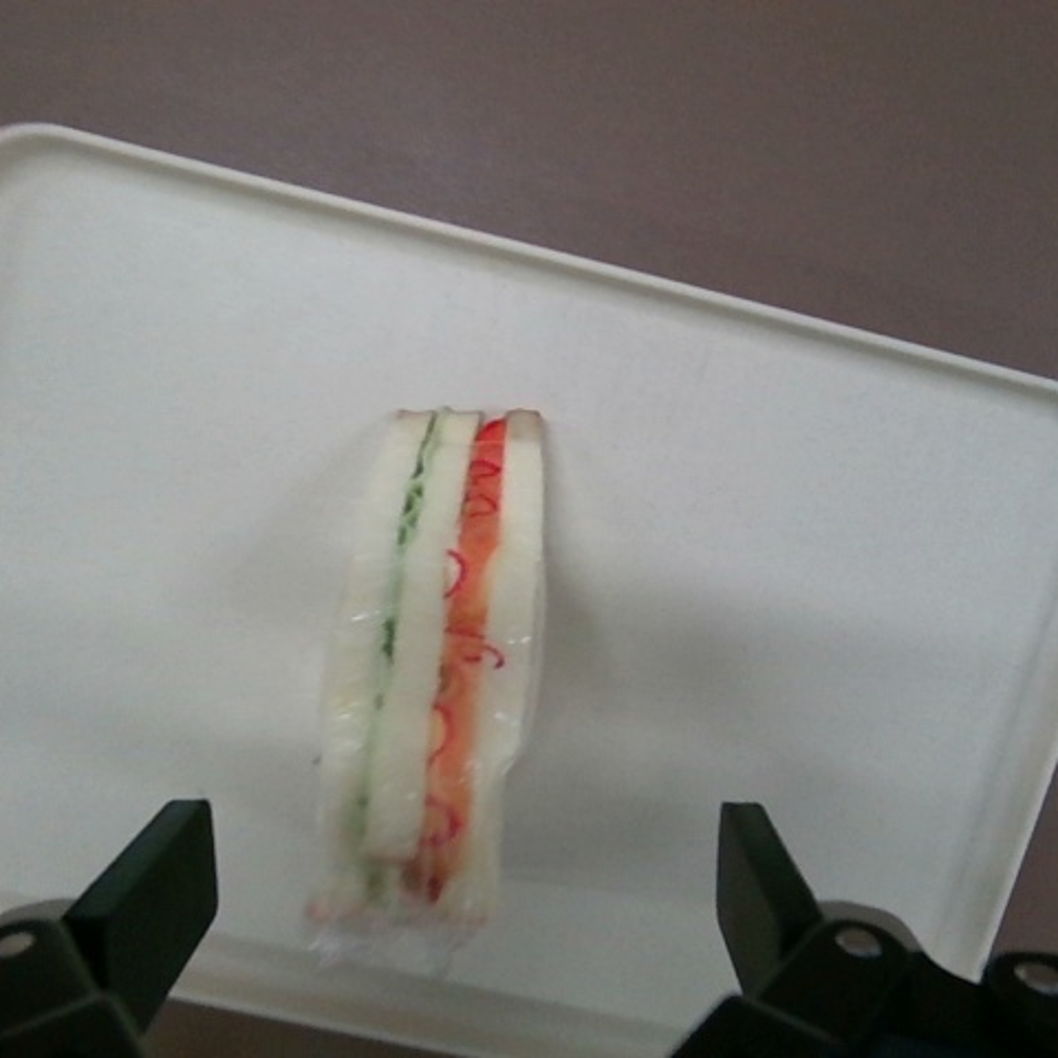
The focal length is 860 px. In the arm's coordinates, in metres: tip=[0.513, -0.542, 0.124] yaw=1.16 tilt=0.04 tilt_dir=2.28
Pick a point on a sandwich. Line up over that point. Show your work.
Sandwich: pixel (439, 657)
Going straight down, the gripper lands at: (480, 751)
Offset right in the image ≈ -0.009 m
Offset up in the image ≈ 0.021 m
Image right, in the arm's axes = (cos(yaw), sin(yaw)) = (cos(1.16), sin(1.16)) = (0.399, 0.917)
Image up, in the arm's axes = (-sin(yaw), cos(yaw)) = (-0.917, 0.399)
Move = offset right * image right + offset up * image up = -0.009 * (0.399, 0.917) + 0.021 * (-0.917, 0.399) = (-0.023, 0.000) m
New position = tip + move = (0.513, -0.542) + (-0.023, 0.000) = (0.490, -0.542) m
Distance to move = sqrt((-0.023)^2 + 0.000^2) = 0.023 m
Lined up before moving (within 0.02 m)? 0.023 >= 0.02, so no
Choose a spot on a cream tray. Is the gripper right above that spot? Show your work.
Cream tray: pixel (135, 400)
Going straight down, the gripper lands at: (480, 751)
Offset right in the image ≈ -0.110 m
Offset up in the image ≈ 0.084 m
Image right, in the arm's axes = (cos(yaw), sin(yaw)) = (cos(1.16), sin(1.16)) = (0.399, 0.917)
Image up, in the arm's axes = (-sin(yaw), cos(yaw)) = (-0.917, 0.399)
Move = offset right * image right + offset up * image up = -0.110 * (0.399, 0.917) + 0.084 * (-0.917, 0.399) = (-0.121, -0.067) m
New position = tip + move = (0.513, -0.542) + (-0.121, -0.067) = (0.392, -0.609) m
Distance to move = sqrt((-0.121)^2 + (-0.067)^2) = 0.138 m
Lined up (within 0.02 m)? 0.138 >= 0.02, so no
